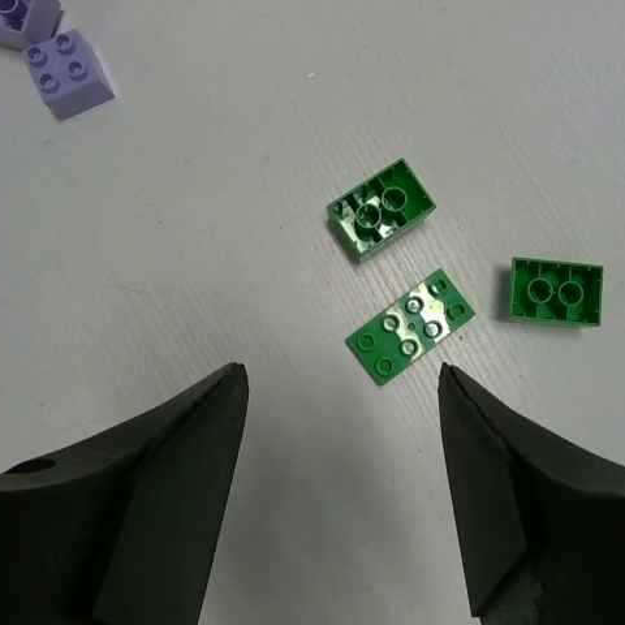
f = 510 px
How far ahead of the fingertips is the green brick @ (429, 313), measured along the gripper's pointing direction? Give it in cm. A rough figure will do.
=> Still 9 centimetres.
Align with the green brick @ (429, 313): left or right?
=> Looks like right.
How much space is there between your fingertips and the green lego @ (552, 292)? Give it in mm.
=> It measures 154 millimetres.
